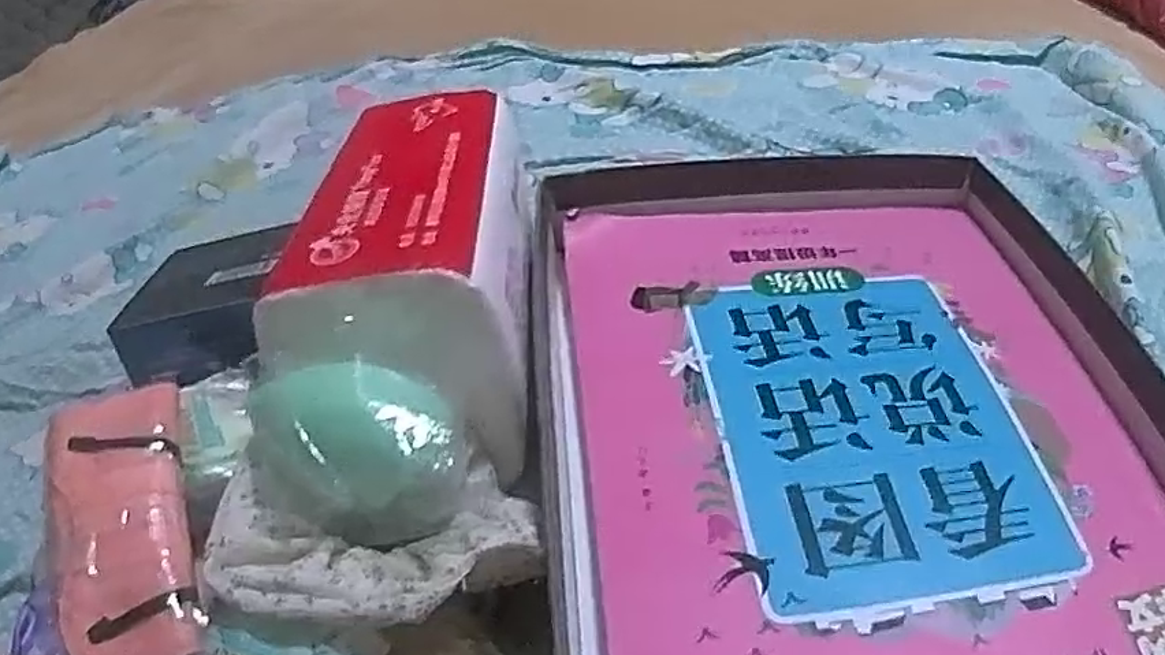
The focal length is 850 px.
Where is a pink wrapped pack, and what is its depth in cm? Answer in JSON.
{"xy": [119, 538], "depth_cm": 19.9}
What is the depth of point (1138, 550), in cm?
23.0
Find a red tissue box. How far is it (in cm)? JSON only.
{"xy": [406, 209], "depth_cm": 27.3}
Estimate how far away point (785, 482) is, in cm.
27.1
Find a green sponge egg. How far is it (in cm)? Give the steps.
Position in the image: (352, 456)
Edges: (357, 361), (357, 543)
Span in pixels = 543 - 361 = 182 px
Actual span ≈ 4.9 cm
Depth = focal length * actual span / span in pixels = 850 * 4.9 / 182 = 22.9 cm
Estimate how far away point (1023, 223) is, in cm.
33.3
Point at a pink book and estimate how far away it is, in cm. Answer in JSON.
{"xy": [885, 469], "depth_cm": 27.0}
